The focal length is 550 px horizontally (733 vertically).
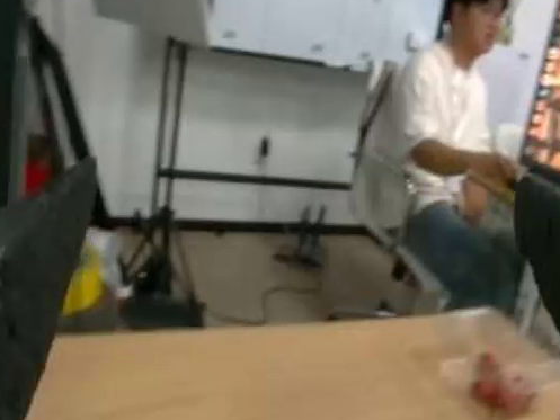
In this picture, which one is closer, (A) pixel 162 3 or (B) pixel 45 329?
(B) pixel 45 329

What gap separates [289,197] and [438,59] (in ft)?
4.38

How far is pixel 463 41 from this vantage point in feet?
7.58

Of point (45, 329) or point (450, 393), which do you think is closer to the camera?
point (45, 329)

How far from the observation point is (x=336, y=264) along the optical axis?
10.797ft

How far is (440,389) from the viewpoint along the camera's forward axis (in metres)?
0.74

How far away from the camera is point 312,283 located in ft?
9.81

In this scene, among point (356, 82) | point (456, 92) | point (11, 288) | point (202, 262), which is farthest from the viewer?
point (356, 82)

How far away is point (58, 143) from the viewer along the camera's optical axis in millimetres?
2543

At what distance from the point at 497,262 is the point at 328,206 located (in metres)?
1.71

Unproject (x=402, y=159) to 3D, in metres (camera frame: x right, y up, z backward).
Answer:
(0.492, 0.155, -2.223)

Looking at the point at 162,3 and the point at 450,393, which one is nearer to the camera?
the point at 450,393

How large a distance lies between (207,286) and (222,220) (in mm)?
595

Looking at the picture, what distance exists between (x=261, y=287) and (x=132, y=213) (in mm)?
811

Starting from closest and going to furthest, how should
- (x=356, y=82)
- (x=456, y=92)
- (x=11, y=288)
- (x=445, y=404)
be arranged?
(x=11, y=288) → (x=445, y=404) → (x=456, y=92) → (x=356, y=82)

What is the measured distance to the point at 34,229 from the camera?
10.0 centimetres

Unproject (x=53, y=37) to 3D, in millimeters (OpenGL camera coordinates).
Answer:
(-1105, 632, -2620)

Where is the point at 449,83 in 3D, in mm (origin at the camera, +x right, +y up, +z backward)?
(698, 393, -2286)

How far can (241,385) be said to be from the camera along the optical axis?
2.096 feet

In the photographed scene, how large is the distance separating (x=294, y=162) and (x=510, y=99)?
5.005ft

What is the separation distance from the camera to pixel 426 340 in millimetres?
843

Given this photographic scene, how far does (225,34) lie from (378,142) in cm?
92.1

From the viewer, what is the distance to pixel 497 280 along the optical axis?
1.87m
